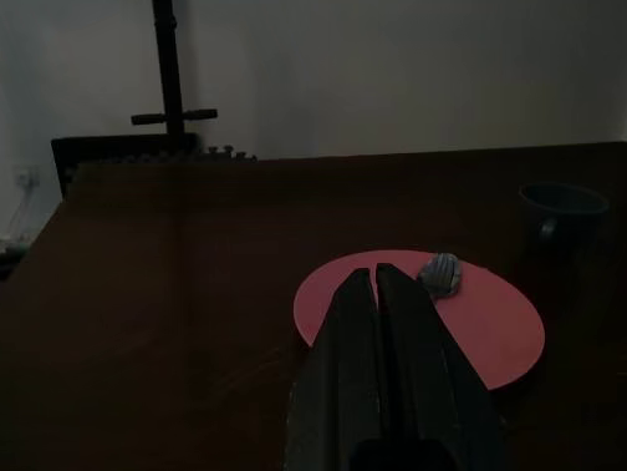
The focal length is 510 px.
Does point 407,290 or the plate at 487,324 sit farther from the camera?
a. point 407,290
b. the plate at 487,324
b.
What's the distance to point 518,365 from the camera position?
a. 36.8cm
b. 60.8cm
a.
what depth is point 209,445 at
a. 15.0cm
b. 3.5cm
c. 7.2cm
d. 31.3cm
d.
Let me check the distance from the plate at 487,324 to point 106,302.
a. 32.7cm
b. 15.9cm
a.
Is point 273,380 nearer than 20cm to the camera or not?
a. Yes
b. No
b.
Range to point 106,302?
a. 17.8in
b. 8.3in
a.
